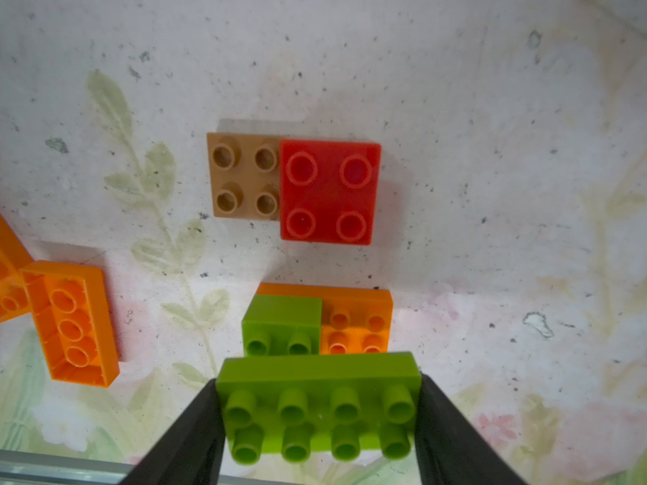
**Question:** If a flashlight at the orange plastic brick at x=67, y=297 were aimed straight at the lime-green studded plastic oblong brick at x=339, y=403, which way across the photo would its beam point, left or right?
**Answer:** right

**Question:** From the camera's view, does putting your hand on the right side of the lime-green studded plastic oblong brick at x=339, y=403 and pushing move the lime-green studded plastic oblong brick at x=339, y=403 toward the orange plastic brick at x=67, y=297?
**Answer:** yes

